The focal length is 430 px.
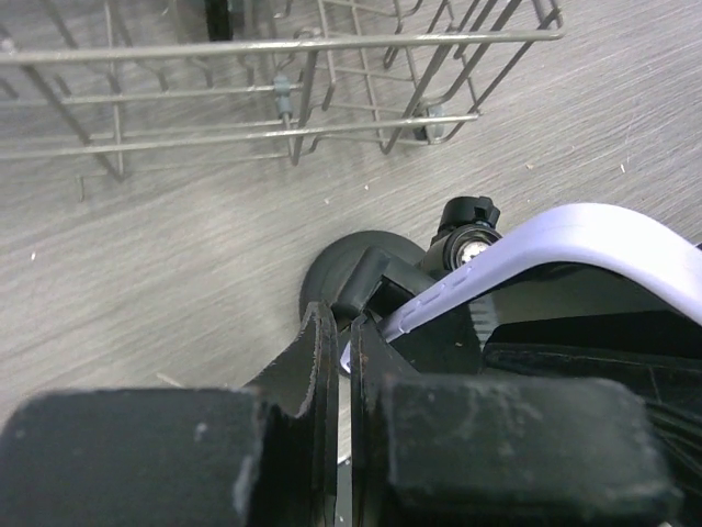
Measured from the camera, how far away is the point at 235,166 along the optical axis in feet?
1.06

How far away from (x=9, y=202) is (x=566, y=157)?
443 millimetres

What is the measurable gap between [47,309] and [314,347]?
0.26 meters

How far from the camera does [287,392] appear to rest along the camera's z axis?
77 mm

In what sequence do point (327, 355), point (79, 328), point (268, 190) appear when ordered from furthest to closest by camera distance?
point (268, 190) > point (79, 328) > point (327, 355)

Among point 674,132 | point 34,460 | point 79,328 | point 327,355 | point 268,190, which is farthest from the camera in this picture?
point 674,132

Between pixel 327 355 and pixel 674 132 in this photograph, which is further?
pixel 674 132

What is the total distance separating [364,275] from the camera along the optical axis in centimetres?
13.2

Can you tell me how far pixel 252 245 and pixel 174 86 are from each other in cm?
13.7

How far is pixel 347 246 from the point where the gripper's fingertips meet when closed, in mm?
174

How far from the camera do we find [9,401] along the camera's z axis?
0.866ft

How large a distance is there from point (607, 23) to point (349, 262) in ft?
1.24

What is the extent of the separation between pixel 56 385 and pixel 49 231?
103 millimetres

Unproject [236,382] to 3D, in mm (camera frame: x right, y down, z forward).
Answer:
(-79, 80, 294)

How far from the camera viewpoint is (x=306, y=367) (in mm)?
92

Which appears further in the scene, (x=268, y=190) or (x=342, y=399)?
(x=268, y=190)

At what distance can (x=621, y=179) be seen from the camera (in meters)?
0.40

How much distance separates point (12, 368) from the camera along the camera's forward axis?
0.879 ft

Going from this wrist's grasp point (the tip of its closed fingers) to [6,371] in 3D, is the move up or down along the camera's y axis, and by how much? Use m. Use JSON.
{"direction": "down", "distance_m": 0.048}

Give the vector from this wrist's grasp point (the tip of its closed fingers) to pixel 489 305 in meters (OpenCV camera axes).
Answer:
(0.033, -0.010, -0.058)

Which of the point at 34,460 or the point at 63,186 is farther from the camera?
the point at 63,186

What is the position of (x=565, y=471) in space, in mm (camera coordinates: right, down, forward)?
(15, 15, 31)

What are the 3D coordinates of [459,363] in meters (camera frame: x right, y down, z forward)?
(0.030, 0.027, 0.119)

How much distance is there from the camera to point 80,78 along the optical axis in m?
0.31

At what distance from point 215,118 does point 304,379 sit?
11.58 inches

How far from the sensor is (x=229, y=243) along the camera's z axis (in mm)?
312

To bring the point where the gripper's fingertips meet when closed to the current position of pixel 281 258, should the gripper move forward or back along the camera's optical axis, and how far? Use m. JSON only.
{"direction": "forward", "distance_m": 0.168}
